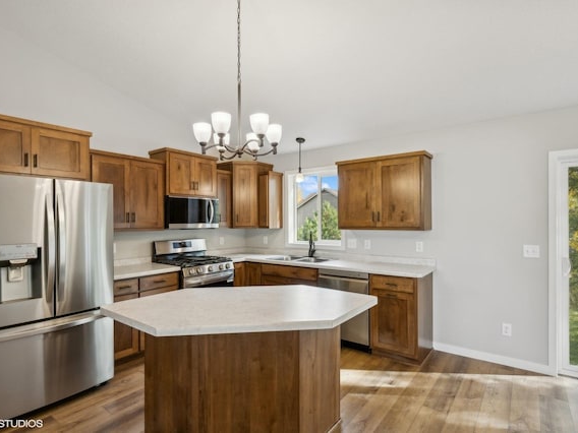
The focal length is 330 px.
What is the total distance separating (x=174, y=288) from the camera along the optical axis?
12.1 ft

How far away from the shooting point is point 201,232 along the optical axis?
4.79 m

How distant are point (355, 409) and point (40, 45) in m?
4.40

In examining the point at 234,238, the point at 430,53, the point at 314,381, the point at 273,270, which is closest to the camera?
the point at 314,381

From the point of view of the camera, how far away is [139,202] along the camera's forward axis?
12.1 feet

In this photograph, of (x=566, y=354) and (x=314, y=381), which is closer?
(x=314, y=381)

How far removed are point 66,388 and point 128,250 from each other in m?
1.66

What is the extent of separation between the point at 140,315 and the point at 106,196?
1538 millimetres

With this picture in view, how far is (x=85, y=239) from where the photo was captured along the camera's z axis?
270cm

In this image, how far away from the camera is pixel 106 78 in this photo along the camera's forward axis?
145 inches

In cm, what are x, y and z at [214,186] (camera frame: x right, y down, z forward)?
(-100, -40, 446)

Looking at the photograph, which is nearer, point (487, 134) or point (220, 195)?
point (487, 134)

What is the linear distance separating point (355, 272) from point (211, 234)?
2.31 m

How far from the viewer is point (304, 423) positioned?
6.16 feet

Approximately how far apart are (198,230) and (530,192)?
392 centimetres

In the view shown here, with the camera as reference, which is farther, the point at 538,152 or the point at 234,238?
the point at 234,238

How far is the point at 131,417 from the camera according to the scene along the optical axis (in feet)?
7.99

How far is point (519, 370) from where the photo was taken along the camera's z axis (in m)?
3.20

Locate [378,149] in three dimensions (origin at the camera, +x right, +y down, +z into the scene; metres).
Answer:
(1.10, -0.83, 4.17)

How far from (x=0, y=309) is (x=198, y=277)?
1832 mm

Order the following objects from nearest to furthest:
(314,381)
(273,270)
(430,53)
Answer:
1. (314,381)
2. (430,53)
3. (273,270)

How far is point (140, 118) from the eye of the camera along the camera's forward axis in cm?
412

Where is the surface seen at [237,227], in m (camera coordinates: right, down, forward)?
(-0.75, 0.15, 4.82)
